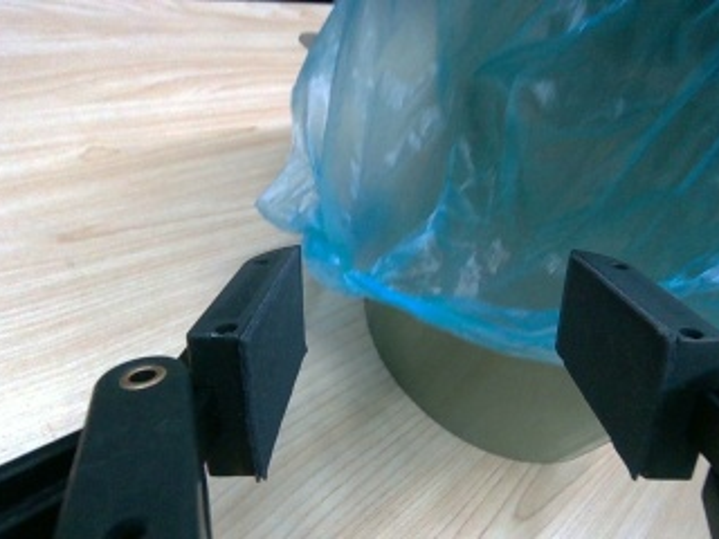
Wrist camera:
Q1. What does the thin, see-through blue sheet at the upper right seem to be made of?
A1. It seems to be made of thin plastic.

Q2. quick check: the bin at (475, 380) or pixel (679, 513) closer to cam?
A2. the bin at (475, 380)

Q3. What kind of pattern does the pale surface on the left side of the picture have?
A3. It has fine, streaky lines like wood grain.

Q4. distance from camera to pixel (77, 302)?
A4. approximately 0.217 m

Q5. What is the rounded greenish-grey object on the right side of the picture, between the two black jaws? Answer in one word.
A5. Bin

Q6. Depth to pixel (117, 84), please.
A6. approximately 0.328 m

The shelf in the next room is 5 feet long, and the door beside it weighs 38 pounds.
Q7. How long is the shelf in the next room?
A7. The shelf in the next room is 5 feet long.

